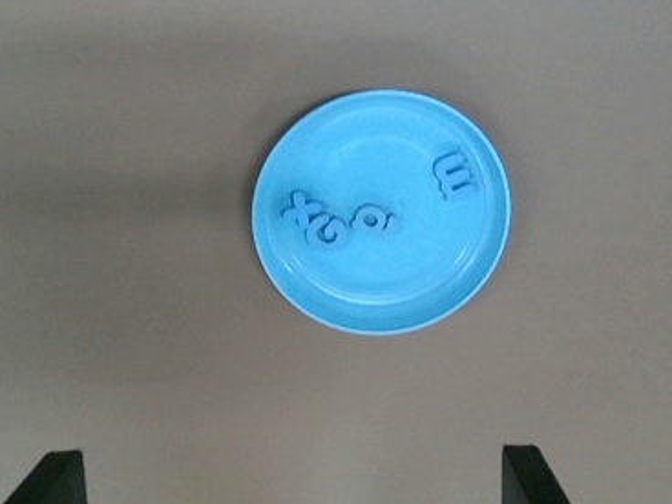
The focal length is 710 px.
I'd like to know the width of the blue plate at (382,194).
20 cm

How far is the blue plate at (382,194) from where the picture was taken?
55 cm

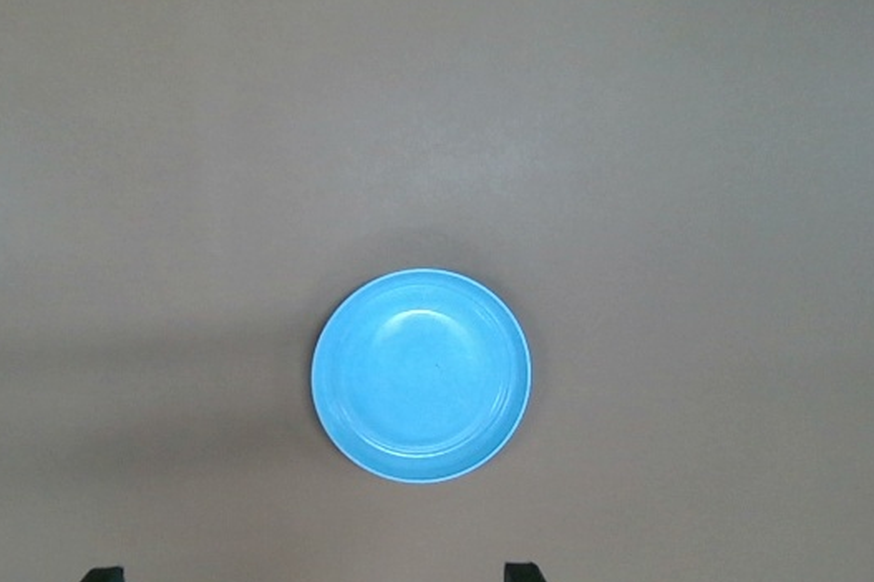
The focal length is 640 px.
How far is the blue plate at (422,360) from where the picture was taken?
59 cm

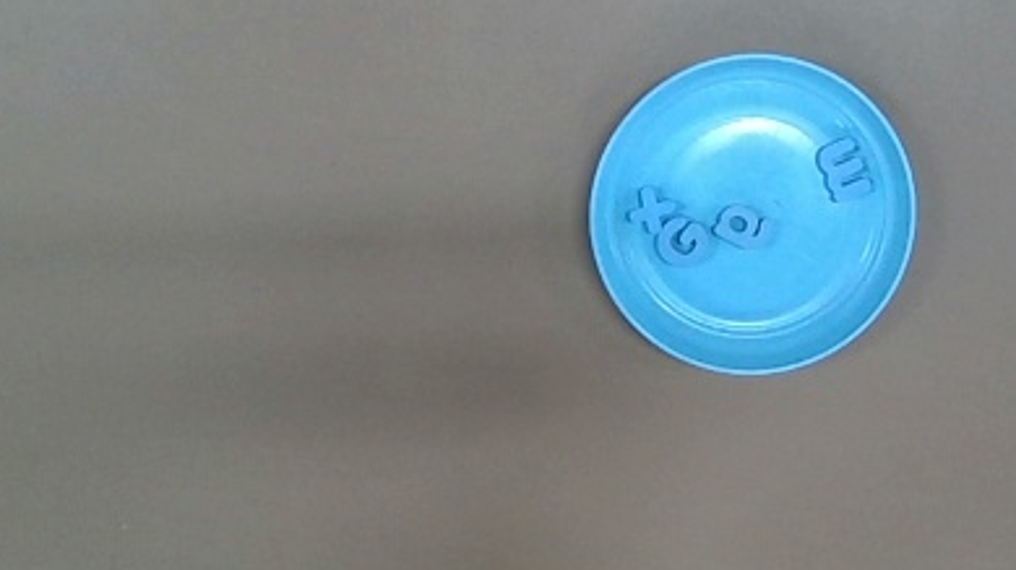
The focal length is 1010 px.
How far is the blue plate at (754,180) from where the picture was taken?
63 cm

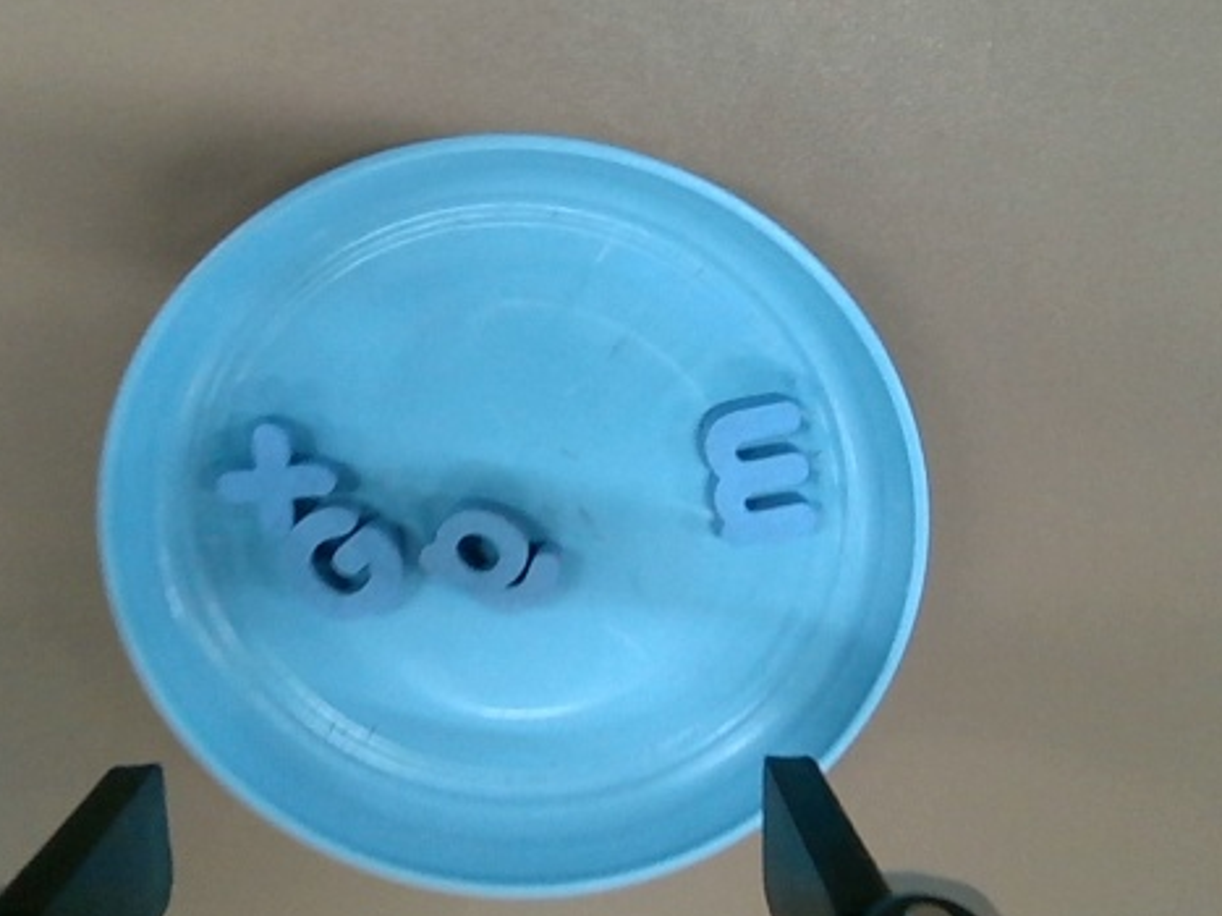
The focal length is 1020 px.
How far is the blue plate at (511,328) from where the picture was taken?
25 cm

